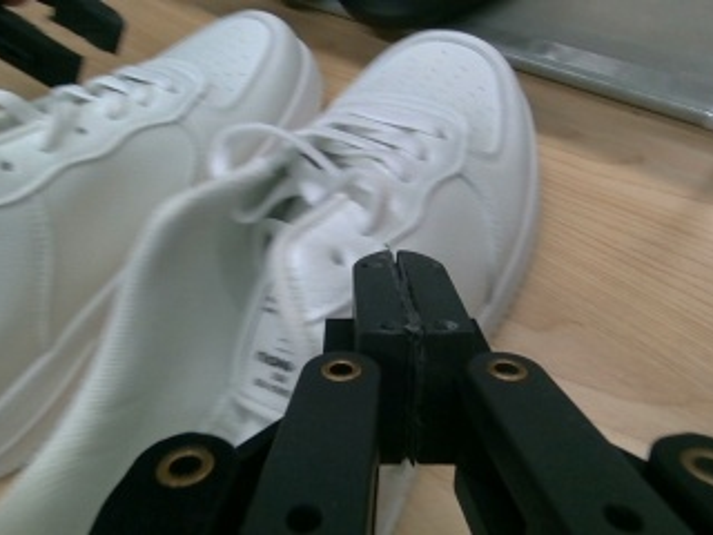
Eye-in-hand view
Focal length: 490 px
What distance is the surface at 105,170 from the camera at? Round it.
The surface at 105,170 is at a depth of 19 cm.
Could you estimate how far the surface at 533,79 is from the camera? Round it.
Along the camera's viewing axis, the surface at 533,79 is 28 cm out.
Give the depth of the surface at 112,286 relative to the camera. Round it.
The distance between the camera and the surface at 112,286 comes out to 21 cm.
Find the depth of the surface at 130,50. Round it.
The photo places the surface at 130,50 at a depth of 38 cm.
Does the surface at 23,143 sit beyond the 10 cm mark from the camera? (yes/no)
yes
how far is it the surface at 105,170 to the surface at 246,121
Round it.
The direct distance between the surface at 105,170 and the surface at 246,121 works out to 7 cm.
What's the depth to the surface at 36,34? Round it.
The range from the camera to the surface at 36,34 is 23 cm.
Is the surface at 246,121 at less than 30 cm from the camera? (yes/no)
yes
